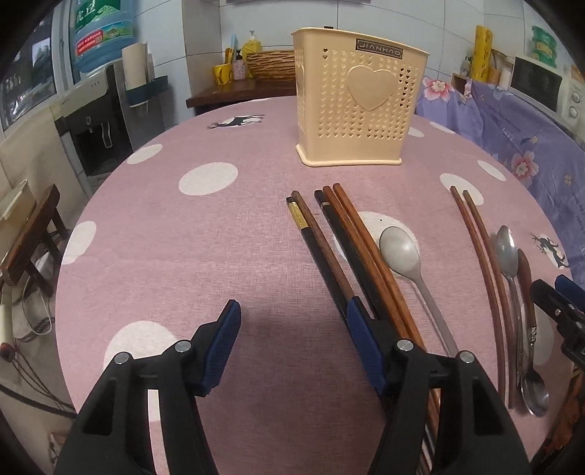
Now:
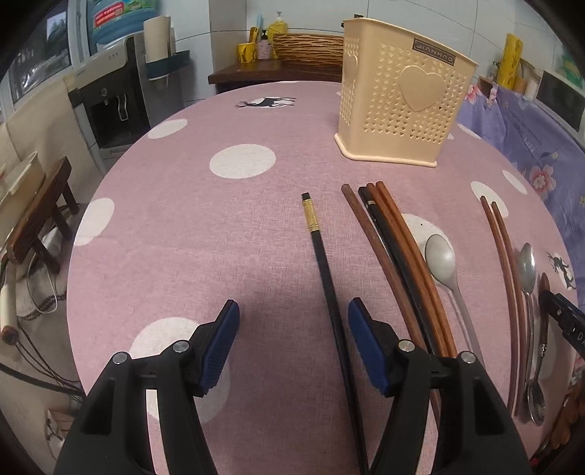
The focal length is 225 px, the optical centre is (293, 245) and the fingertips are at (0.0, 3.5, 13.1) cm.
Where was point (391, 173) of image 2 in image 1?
[350, 175]
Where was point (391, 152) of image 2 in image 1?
[350, 155]
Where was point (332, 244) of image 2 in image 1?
[284, 246]
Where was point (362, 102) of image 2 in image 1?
[312, 109]
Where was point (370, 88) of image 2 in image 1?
[318, 94]
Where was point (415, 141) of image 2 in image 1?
[373, 141]
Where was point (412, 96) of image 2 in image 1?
[363, 96]
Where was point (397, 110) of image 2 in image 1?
[349, 112]
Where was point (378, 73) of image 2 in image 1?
[324, 79]
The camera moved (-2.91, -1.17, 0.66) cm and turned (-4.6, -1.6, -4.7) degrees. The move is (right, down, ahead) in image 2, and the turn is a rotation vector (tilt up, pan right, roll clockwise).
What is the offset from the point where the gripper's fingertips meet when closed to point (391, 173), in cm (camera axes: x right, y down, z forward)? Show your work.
Match in image 1: (350, 175)
Lens distortion: too large to triangulate
Depth by eye ~ 21.6 cm
Right of the camera ~ 10.5 cm
Down from the camera ~ -7.7 cm
Offset = (right, down, depth) - fingertips = (10.5, -7.7, 21.6) - (0.0, 3.5, 13.1) = (10.5, -11.2, 8.5) cm
Would closing now pinch that exact spot? no
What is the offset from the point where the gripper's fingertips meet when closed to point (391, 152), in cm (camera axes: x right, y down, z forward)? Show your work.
Match in image 1: (350, 155)
Lens distortion: too large to triangulate
Depth by eye ~ 22.2 cm
Right of the camera ~ 11.1 cm
Down from the camera ~ -10.4 cm
Offset = (right, down, depth) - fingertips = (11.1, -10.4, 22.2) - (0.0, 3.5, 13.1) = (11.1, -13.9, 9.1) cm
Would closing now pinch that exact spot? no
